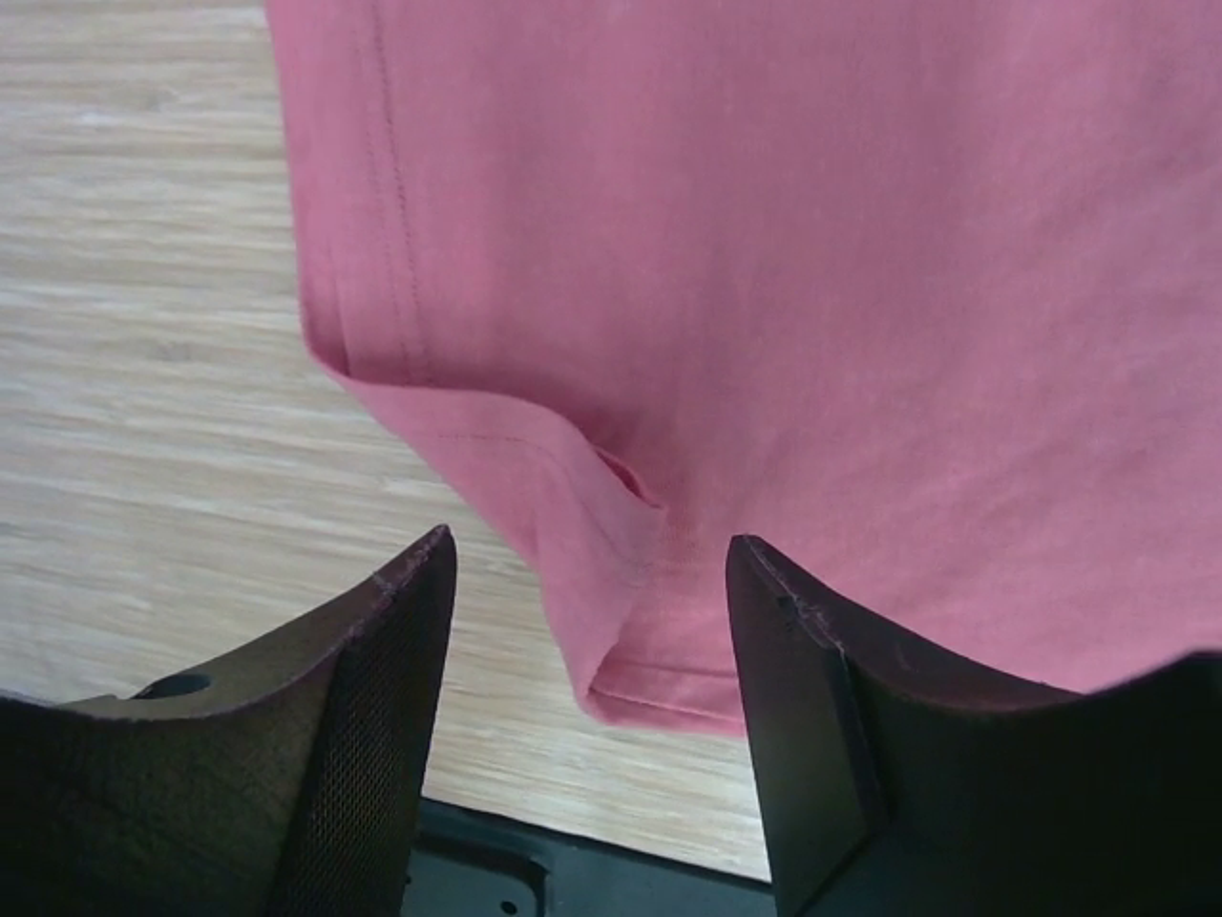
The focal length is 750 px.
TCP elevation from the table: 5.0 cm
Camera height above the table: 17.8 cm
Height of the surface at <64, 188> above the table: 0.0 cm
